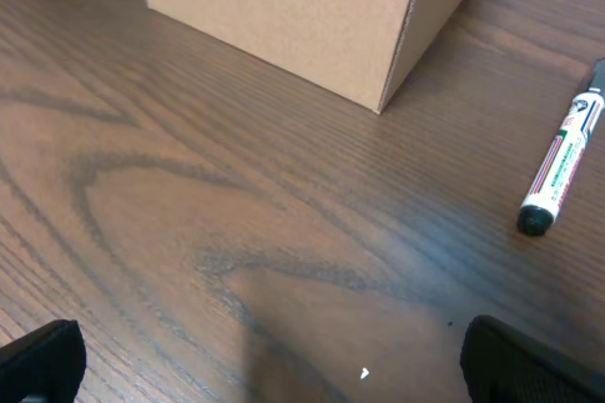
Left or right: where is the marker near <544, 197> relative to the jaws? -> right
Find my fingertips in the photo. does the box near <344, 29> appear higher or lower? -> higher
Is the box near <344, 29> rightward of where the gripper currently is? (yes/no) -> yes
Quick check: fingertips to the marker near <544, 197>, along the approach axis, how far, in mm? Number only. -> 105
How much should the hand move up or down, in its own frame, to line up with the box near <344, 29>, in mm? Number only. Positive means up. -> 65
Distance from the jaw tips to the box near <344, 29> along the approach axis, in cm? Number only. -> 15.5
